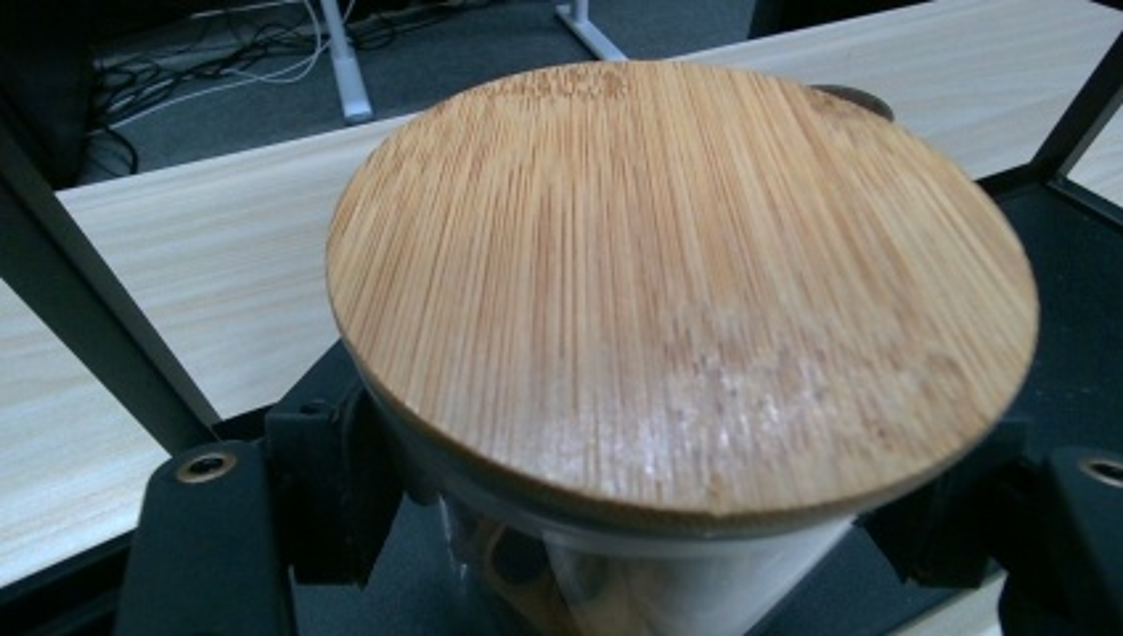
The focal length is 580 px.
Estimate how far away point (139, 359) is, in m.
0.11
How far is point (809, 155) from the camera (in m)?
0.06
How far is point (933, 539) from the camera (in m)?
0.07
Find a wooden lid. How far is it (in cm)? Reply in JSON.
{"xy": [684, 298], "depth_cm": 4.4}
